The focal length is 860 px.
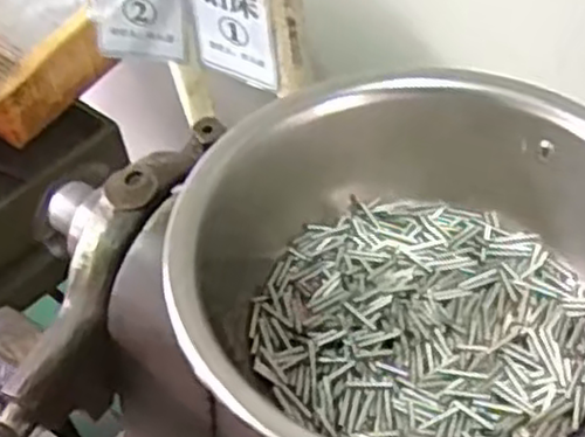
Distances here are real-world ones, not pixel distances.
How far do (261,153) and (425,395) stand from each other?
11.2 cm

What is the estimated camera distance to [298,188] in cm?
36.6

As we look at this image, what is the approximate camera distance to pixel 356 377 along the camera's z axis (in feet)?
1.06

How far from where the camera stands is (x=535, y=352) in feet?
1.06

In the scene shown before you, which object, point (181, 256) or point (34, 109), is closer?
point (181, 256)

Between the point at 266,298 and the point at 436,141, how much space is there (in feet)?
0.31

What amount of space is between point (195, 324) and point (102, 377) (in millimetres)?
168

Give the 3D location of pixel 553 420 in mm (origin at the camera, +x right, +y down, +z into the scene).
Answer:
(92, 71, 300)

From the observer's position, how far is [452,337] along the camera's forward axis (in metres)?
0.33

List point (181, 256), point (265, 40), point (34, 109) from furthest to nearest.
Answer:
1. point (34, 109)
2. point (265, 40)
3. point (181, 256)

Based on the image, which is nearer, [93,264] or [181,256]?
[181,256]

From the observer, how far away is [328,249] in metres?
0.36

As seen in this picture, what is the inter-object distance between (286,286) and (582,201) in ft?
0.41

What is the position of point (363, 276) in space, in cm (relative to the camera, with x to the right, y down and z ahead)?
(2.9, 2.4, 34.7)

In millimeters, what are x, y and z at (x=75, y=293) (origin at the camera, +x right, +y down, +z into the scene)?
(-103, 36, 402)

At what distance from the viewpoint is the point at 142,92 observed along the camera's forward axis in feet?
2.81

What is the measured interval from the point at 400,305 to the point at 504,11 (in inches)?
20.86

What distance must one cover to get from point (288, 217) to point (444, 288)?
0.235 ft

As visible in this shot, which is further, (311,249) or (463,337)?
(311,249)

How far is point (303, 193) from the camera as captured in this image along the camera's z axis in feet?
1.21

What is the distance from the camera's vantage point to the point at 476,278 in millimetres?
353

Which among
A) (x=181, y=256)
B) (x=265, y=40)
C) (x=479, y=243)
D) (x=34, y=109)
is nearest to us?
(x=181, y=256)

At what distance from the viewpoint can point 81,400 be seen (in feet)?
1.36
